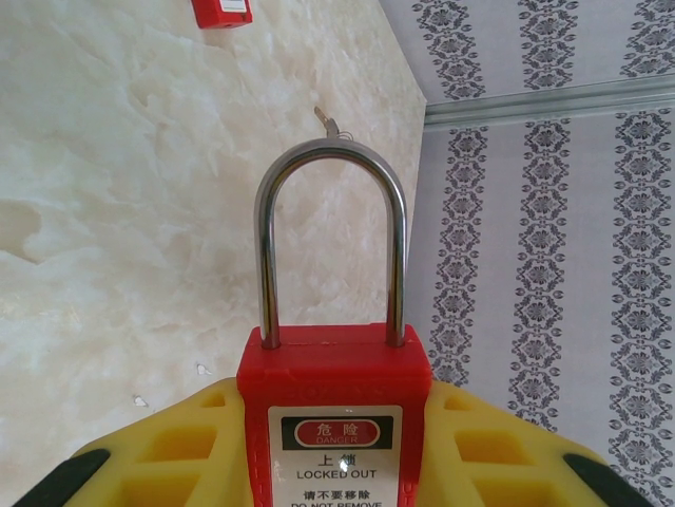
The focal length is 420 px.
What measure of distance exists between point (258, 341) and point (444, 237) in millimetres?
703

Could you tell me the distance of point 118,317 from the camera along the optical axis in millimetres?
240

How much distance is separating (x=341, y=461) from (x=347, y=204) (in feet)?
1.437

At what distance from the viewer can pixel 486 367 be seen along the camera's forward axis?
67.4 cm

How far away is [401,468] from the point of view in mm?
60

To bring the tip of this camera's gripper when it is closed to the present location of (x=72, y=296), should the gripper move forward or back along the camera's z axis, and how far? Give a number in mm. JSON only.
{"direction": "forward", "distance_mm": 122}

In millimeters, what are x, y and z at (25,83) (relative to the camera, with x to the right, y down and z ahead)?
(-143, -81, 192)

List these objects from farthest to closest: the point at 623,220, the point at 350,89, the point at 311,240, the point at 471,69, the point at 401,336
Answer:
the point at 471,69 → the point at 623,220 → the point at 350,89 → the point at 311,240 → the point at 401,336

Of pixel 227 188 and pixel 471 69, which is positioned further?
pixel 471 69

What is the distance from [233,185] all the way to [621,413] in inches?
24.31

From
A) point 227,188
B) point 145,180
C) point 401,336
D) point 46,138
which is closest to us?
point 401,336

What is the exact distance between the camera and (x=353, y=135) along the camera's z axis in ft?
1.653

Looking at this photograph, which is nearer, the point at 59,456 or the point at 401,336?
the point at 401,336

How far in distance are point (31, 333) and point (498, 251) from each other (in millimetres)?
670

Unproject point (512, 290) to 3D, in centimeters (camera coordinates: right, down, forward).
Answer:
(30.0, 5.6, 68.4)

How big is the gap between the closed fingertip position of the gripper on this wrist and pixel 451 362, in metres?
0.655

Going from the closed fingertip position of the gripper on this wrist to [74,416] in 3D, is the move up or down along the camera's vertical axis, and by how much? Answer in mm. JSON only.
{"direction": "down", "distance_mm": 51}

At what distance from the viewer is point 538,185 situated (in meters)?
0.703

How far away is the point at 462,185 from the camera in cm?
76.3

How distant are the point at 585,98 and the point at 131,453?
2.700ft

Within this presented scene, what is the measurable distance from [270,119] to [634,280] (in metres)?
0.584

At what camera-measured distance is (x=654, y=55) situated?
0.594 metres

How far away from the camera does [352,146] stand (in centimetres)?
7.7

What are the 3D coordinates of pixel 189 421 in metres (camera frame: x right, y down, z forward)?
(-0.024, 0.028, 0.071)

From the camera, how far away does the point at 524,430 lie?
68mm

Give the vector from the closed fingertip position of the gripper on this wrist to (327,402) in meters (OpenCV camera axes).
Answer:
(-0.001, -0.005, -0.011)

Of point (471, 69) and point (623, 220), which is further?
point (471, 69)
